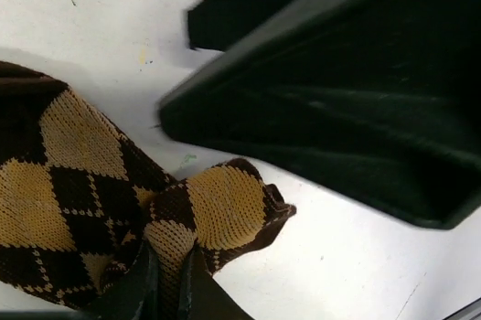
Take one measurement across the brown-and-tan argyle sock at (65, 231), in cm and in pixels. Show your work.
True size ~ 7.4 cm
Edges: (42, 297), (106, 118)
Apparent size = sqrt((106 - 42)**2 + (297 - 118)**2) = 190 px
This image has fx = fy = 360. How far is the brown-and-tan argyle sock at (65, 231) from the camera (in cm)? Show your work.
Depth = focal length * true size / apparent size = 360 * 7.4 / 190 = 14.0 cm
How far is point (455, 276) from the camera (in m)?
0.43
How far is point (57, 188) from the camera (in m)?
0.13
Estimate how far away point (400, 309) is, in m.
0.36
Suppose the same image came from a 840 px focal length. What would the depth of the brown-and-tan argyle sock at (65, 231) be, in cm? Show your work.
Depth = focal length * true size / apparent size = 840 * 7.4 / 190 = 32.7 cm
